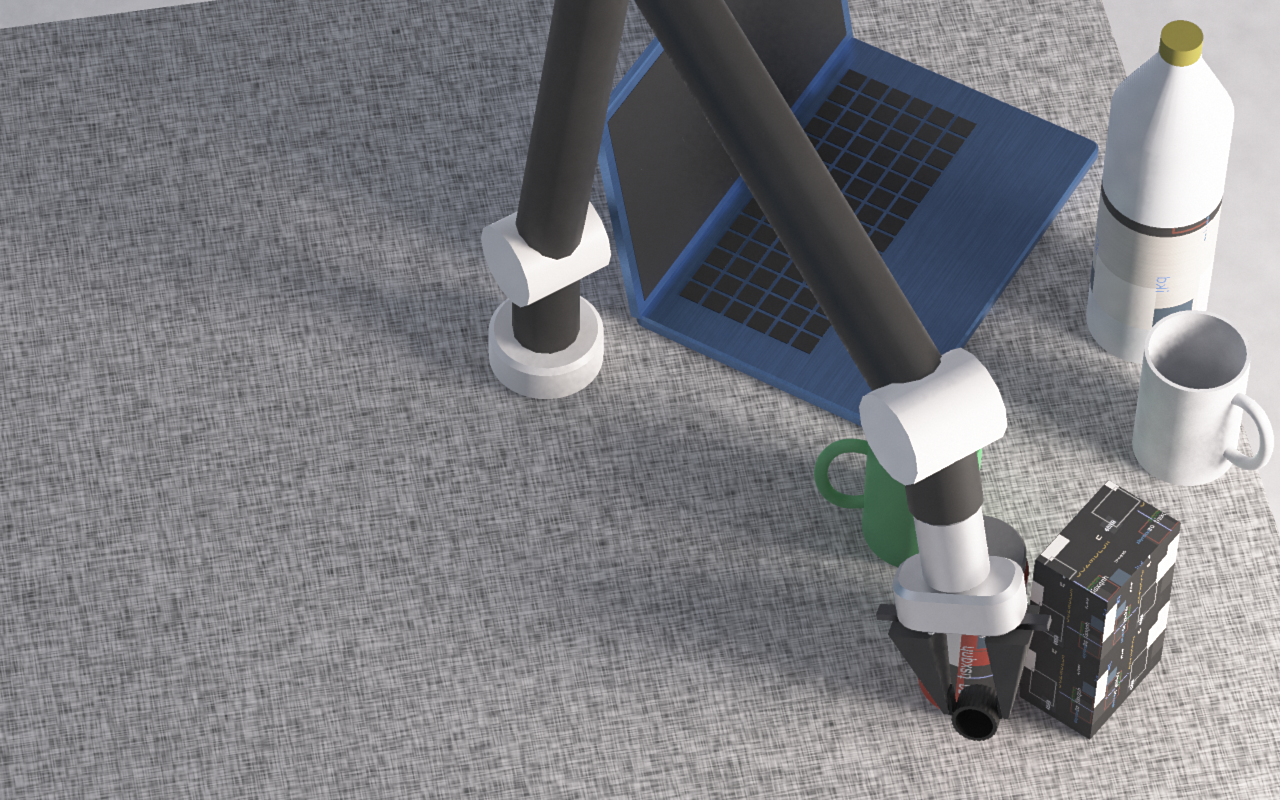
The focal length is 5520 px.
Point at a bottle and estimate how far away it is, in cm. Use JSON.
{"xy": [1159, 194], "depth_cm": 393.5}
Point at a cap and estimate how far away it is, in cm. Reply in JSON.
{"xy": [976, 713], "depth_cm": 368.9}
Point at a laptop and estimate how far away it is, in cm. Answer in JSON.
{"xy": [893, 160], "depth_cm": 419.0}
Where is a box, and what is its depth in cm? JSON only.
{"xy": [1100, 608], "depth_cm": 375.4}
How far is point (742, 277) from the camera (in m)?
4.115
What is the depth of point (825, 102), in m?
4.225
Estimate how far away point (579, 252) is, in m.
3.959
